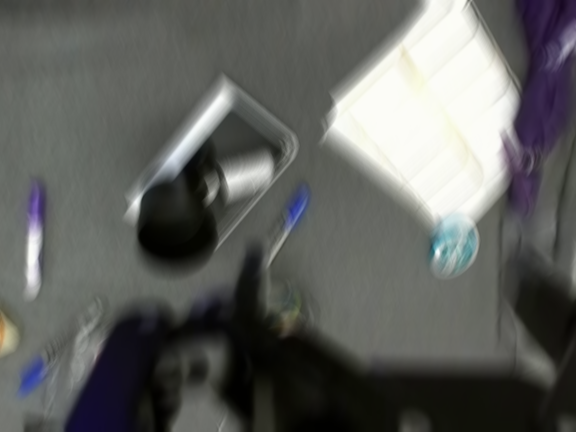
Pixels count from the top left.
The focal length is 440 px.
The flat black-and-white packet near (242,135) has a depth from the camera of 55 cm.
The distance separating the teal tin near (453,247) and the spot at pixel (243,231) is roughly 36 cm.
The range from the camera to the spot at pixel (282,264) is 67 cm.
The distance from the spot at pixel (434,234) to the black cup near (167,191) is 45 cm.
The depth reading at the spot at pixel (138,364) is 9 cm.
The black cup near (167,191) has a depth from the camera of 48 cm.
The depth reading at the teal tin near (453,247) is 73 cm.
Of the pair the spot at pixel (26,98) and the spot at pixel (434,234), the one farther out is the spot at pixel (434,234).
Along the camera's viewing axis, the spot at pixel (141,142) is 53 cm out.
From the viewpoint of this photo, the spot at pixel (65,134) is 51 cm away.
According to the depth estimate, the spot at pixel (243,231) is 63 cm from the camera.
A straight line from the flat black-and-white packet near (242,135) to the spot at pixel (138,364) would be 48 cm long.
